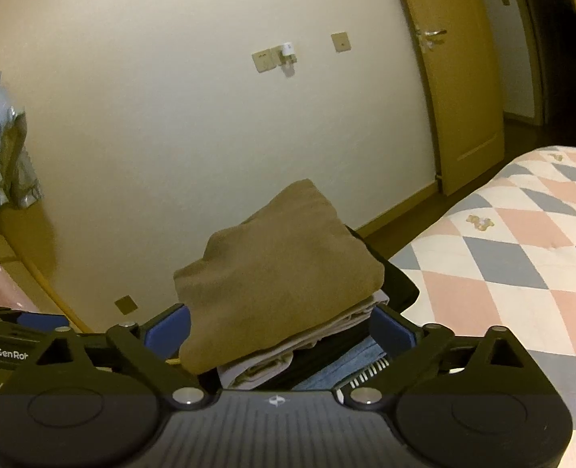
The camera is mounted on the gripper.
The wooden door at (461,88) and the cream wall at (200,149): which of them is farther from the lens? The wooden door is more distant.
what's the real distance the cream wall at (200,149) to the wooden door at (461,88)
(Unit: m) Roughly 1.569 meters in a straight line.
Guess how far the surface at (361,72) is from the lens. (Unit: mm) The depth is 1305 millimeters.
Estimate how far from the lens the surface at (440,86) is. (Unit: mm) About 1413 millimeters from the camera.
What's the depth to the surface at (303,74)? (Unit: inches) Maybe 47.3 inches.
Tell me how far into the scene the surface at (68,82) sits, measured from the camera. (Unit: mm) Roughly 809 millimeters.
